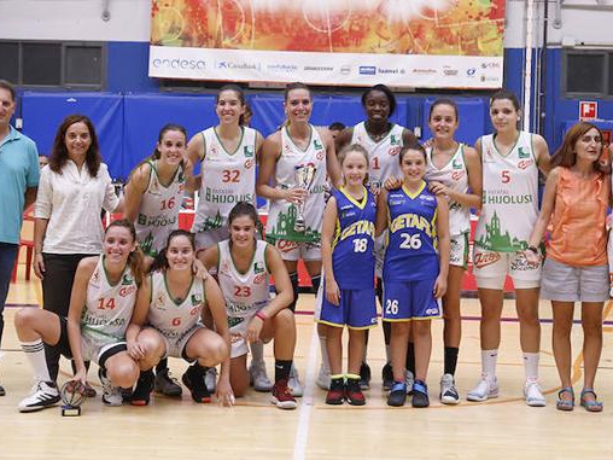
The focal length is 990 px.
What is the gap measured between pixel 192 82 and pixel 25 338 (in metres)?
9.18

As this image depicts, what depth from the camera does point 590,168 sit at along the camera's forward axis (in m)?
5.22

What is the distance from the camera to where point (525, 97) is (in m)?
13.6

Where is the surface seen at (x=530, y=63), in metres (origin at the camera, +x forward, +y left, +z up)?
(13.61, -3.09, 2.30)

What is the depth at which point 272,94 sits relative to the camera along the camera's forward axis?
13526 millimetres

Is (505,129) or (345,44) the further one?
(345,44)

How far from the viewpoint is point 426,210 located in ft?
17.3

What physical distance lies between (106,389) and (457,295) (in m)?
1.94

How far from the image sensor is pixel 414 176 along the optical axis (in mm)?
5257

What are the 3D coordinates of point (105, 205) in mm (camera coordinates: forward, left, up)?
(5367, 1086, 130)

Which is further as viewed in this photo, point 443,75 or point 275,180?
point 443,75

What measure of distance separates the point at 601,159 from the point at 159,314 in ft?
8.08

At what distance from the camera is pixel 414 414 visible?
508 centimetres

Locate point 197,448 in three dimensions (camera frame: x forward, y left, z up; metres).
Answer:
(4.36, 0.48, -0.96)

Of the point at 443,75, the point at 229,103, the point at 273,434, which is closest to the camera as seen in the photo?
the point at 273,434

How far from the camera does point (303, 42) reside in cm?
1353

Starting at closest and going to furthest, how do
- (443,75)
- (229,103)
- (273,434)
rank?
(273,434) < (229,103) < (443,75)

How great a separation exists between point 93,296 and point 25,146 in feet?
3.13

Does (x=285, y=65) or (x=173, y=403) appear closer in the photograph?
(x=173, y=403)

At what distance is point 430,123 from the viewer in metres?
5.41

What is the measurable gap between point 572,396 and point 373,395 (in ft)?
3.56

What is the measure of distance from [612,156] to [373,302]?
4.83 feet

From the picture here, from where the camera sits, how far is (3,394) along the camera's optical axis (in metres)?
5.34
